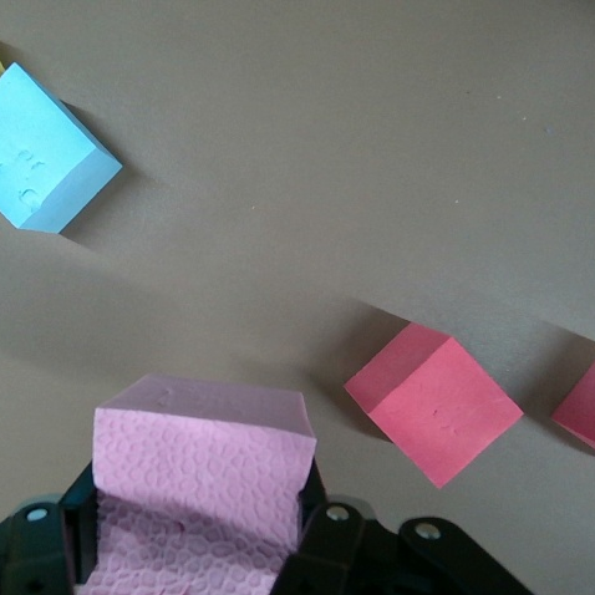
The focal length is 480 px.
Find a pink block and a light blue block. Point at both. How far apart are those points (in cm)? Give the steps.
Pink block: pixel (425, 391), depth ≈ 25.7 cm
Light blue block: pixel (21, 146), depth ≈ 24.9 cm
Difference in the image plane ≈ 24.8 cm
Depth difference = 25.7 - 24.9 = 0.8 cm
Distance = √(difference in the image plane² + depth difference²) = √(24.8² + 0.8²) = 24.8 cm
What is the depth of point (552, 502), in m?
0.325
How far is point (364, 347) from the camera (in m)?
0.316
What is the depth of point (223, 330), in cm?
31.7
